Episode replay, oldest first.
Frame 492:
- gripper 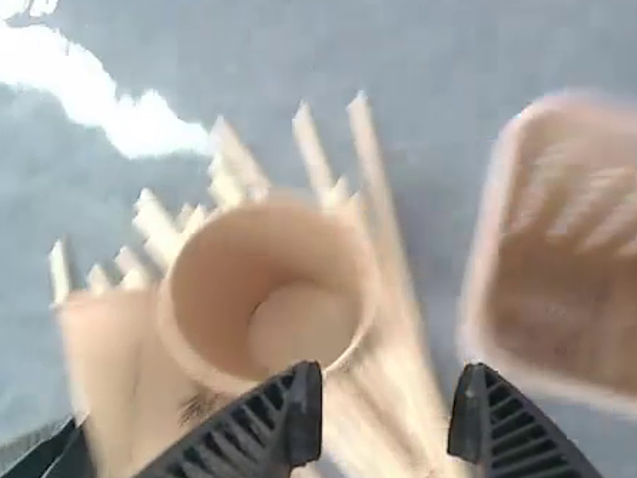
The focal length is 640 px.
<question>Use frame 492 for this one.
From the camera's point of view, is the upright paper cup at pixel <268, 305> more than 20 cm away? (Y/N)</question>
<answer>Y.</answer>
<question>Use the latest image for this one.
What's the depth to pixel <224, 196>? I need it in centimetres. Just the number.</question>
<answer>35.1</answer>
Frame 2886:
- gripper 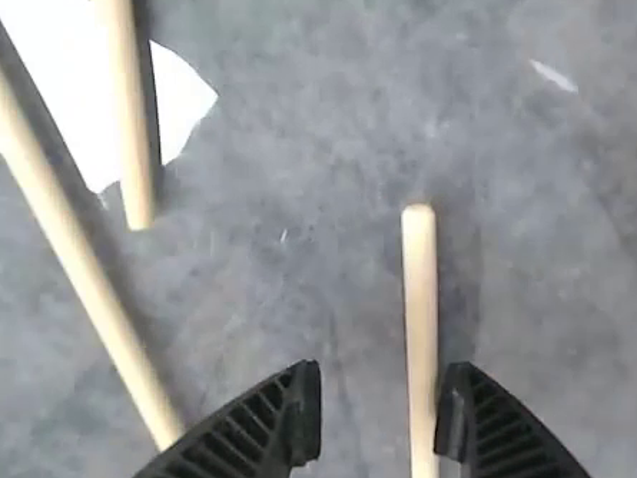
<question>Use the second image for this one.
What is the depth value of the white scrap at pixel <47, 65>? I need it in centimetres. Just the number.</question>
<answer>11.2</answer>
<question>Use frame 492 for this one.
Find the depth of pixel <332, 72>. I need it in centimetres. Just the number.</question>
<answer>35.6</answer>
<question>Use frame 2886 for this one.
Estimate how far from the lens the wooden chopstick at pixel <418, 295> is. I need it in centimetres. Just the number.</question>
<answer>11.8</answer>
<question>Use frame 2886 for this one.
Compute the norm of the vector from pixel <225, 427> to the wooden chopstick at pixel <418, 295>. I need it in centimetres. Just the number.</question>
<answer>4.1</answer>
